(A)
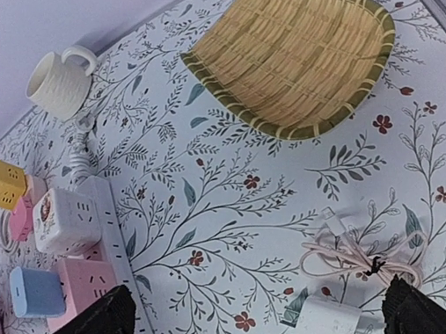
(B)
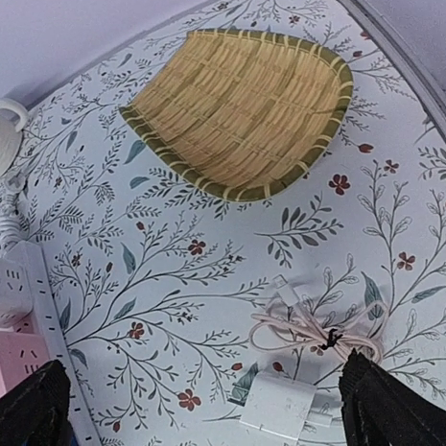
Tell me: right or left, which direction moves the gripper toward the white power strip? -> Left.
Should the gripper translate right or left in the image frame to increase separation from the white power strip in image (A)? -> Right.
